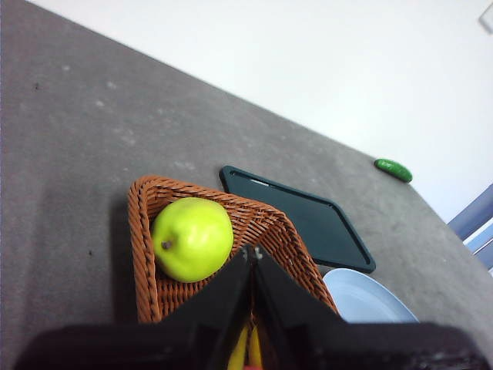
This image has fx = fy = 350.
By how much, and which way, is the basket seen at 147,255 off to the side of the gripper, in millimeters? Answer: 77 mm left.
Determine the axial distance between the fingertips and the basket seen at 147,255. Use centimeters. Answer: Roughly 11.6 cm.
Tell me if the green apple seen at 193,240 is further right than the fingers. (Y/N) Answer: N.
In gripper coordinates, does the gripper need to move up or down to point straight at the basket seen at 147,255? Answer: Down.
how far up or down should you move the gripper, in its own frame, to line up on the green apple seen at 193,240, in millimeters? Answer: 69 mm down.
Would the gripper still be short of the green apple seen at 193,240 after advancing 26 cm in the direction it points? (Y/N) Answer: N.
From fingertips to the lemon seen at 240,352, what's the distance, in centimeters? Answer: Roughly 2.8 cm.
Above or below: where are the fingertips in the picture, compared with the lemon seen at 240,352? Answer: Above.
